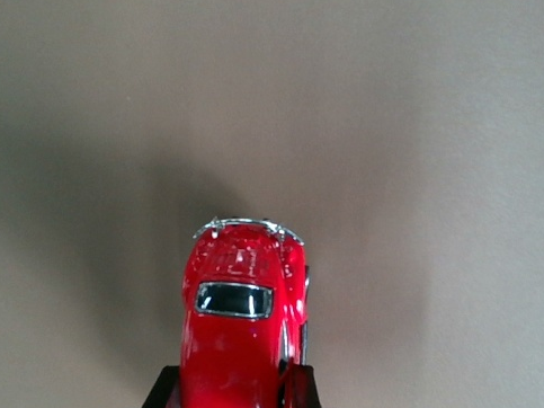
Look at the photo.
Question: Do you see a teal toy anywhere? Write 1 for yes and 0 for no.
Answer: 0

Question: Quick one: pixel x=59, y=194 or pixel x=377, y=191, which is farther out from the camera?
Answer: pixel x=59, y=194

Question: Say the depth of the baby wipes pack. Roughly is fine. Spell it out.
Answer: not in this picture

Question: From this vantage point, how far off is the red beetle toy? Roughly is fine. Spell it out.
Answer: thirteen centimetres

